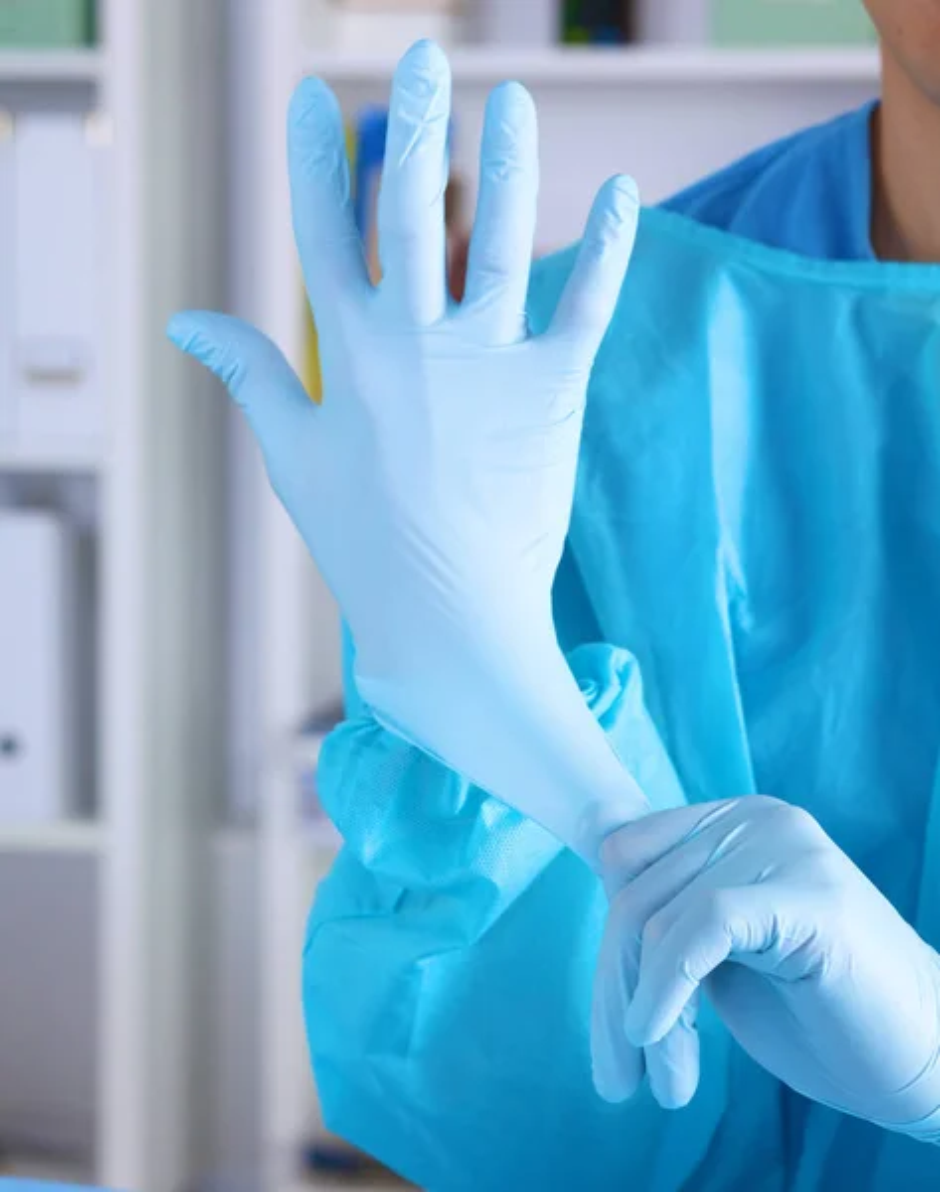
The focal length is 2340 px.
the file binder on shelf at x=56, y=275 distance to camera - 88.7 in
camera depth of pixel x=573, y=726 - 43.7 in
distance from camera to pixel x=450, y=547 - 43.5 in
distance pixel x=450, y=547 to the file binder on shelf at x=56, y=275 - 49.0 in
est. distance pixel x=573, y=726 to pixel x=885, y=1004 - 7.8 in
